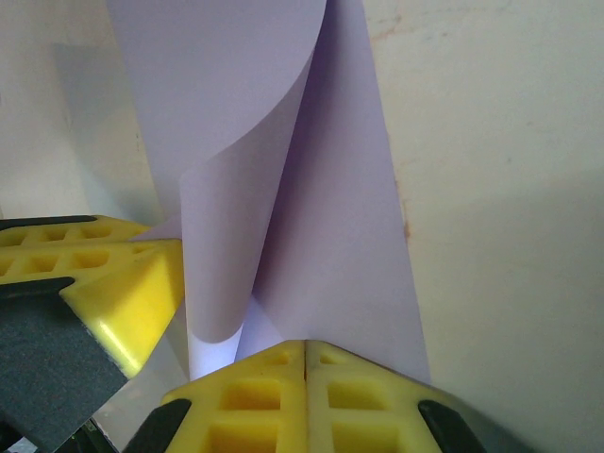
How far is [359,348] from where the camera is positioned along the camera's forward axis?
8.2 centimetres

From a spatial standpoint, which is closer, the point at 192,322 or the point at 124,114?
the point at 192,322

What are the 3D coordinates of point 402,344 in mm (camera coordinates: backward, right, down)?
(-73, 20, 23)

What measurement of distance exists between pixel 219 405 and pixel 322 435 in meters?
0.020

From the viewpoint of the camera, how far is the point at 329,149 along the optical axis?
75 mm

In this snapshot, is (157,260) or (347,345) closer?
(347,345)

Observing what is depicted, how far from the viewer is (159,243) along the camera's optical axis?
117 mm

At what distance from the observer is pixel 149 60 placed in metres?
0.121

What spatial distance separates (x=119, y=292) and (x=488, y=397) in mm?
91

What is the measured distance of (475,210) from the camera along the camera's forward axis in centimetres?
5.7

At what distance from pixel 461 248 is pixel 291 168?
4.1cm

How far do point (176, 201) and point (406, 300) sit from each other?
0.090 metres

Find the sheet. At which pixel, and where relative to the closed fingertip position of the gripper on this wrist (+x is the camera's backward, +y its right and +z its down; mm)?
[321,236], offset (12, 3, -31)

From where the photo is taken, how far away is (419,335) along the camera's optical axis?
6.9cm

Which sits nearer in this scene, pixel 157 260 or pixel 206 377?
pixel 206 377

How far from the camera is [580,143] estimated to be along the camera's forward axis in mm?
46

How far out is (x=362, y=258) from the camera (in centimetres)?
7.5

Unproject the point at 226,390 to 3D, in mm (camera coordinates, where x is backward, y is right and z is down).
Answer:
(-69, -14, 31)
